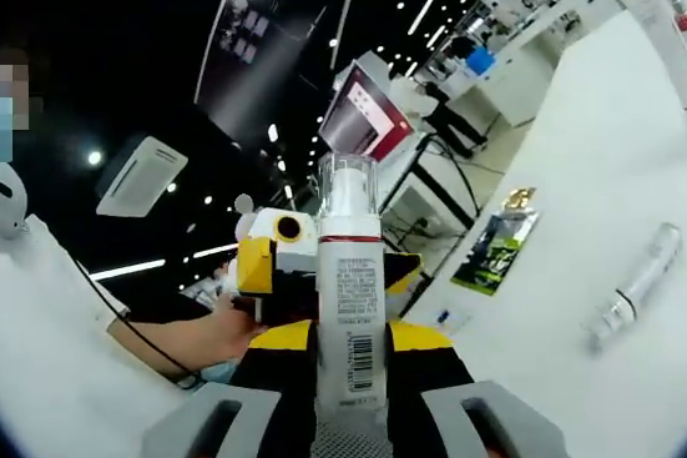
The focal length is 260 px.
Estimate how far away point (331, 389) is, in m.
0.093
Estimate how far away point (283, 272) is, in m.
0.226
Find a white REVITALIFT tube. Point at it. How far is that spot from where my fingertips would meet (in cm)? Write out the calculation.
Where the fingertips would meet: at (372, 316), depth ~ 12.8 cm
White REVITALIFT tube: at (352, 372), depth ~ 9.4 cm
Ahead = object depth - fingertip depth = 9.4 - 12.8 = -3.4 cm
Right of the fingertips ~ -1.1 cm
Down from the fingertips ~ 1.2 cm
Total distance = sqrt(ahead**2 + right**2 + down**2) = sqrt((-3.4)**2 + (-1.1)**2 + 1.2**2) = 3.8 cm
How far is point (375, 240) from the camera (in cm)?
10.8
